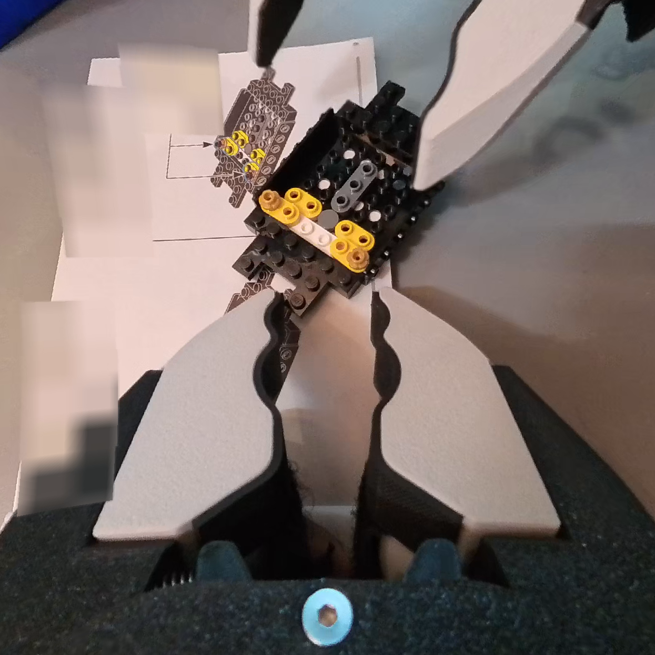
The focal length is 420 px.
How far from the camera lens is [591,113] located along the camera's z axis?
0.176m

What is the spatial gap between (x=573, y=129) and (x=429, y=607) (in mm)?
192

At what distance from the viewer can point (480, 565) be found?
0.211 feet

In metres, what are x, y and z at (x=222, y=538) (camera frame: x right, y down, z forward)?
(-0.017, 0.033, 0.067)

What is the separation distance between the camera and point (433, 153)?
0.396ft

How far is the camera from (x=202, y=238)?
0.544 ft

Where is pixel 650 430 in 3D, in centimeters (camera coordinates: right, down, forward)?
(10.5, 3.4, 13.8)

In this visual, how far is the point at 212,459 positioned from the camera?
7.4cm

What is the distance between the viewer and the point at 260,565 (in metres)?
0.130

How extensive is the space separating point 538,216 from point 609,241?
27 mm

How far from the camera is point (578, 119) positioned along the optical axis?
0.576 ft

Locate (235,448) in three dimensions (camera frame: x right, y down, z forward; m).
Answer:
(-0.017, 0.022, 0.076)

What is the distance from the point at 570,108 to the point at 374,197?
9.7 centimetres

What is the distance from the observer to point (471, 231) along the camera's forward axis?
6.41 inches

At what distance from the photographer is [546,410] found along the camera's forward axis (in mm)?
83
